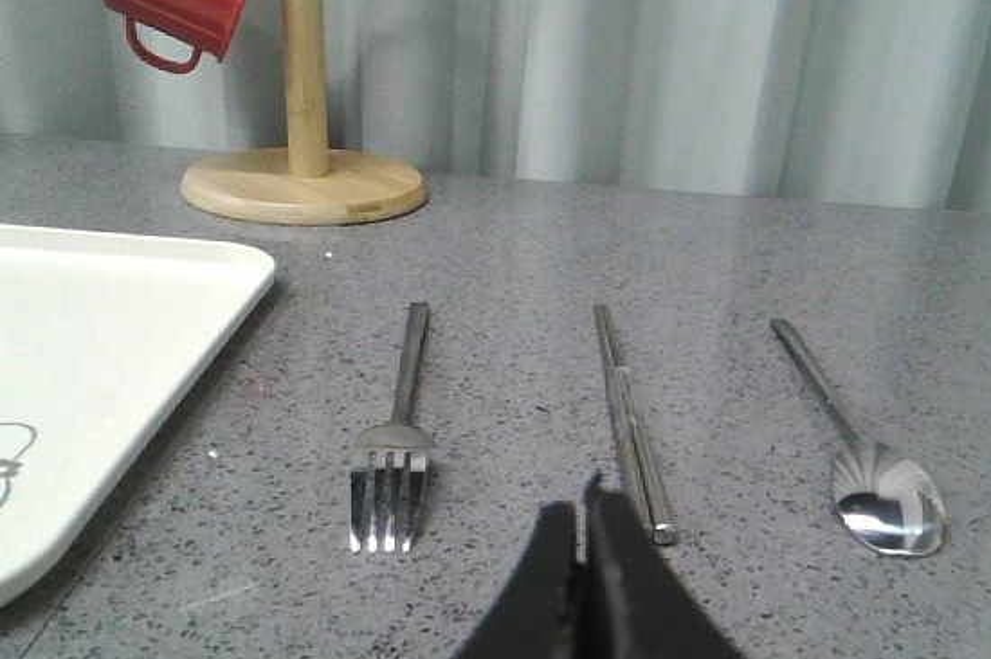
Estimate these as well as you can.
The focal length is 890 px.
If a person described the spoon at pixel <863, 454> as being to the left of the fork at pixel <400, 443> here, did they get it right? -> No.
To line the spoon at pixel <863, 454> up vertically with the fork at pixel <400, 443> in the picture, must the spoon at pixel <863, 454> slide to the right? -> No.
